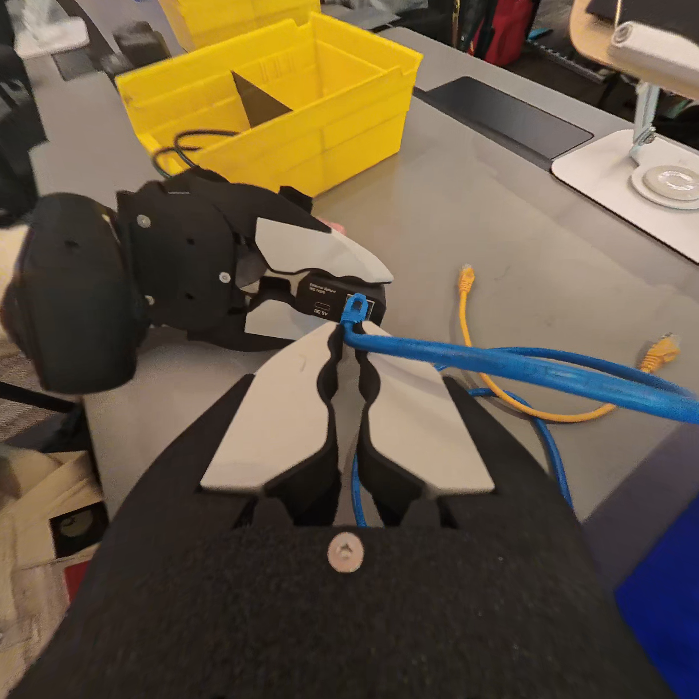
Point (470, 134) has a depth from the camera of 17.0 inches.
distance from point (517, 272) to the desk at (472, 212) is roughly 4.0 inches
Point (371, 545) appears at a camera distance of 2.0 inches.
